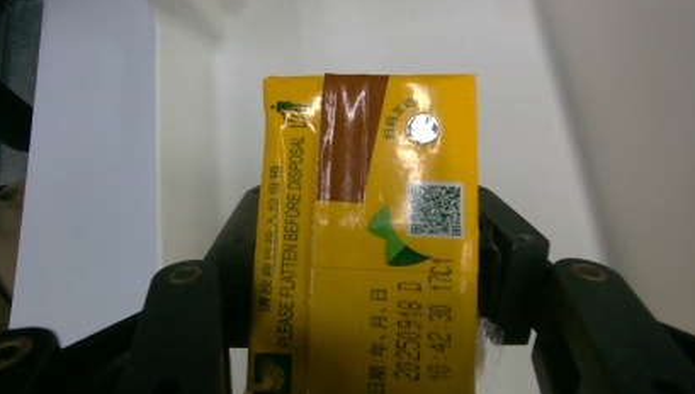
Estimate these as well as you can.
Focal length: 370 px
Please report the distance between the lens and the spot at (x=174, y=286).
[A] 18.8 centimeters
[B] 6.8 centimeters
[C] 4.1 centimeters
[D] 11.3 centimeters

[B] 6.8 centimeters

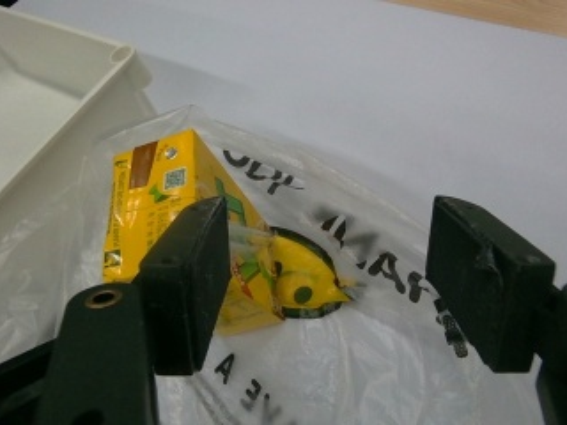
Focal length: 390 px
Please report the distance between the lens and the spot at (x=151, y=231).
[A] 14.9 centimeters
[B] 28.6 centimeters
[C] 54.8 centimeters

[A] 14.9 centimeters

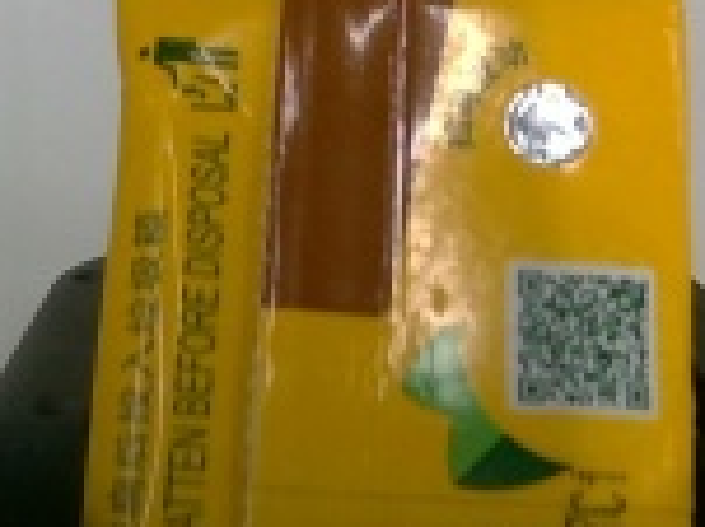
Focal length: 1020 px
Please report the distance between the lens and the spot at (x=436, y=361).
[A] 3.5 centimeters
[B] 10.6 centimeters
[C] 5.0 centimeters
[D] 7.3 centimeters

[D] 7.3 centimeters

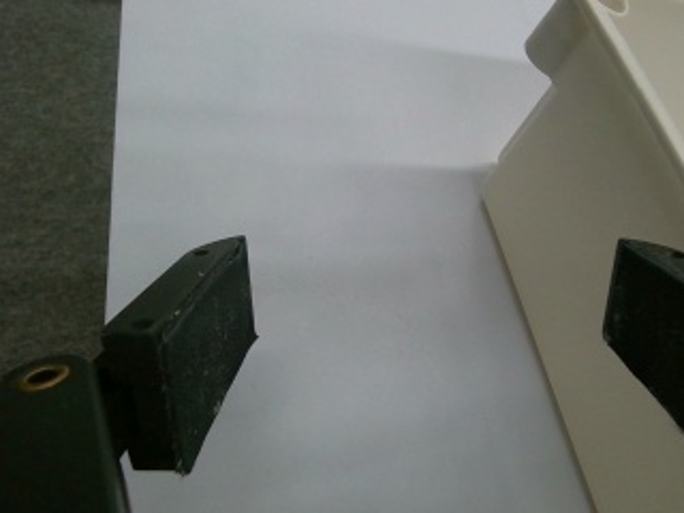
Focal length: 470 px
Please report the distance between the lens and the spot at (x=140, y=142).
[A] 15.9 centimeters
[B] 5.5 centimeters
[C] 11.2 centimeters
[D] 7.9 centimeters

[A] 15.9 centimeters

